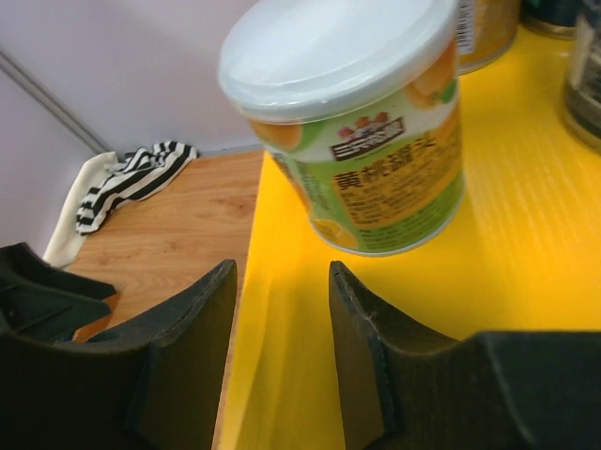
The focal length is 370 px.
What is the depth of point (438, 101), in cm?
10.5
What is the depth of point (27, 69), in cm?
78.5
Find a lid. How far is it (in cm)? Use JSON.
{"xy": [303, 60], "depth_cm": 9.9}
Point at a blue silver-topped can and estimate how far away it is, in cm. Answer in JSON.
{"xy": [551, 18], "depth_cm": 17.7}
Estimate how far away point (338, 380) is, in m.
0.12
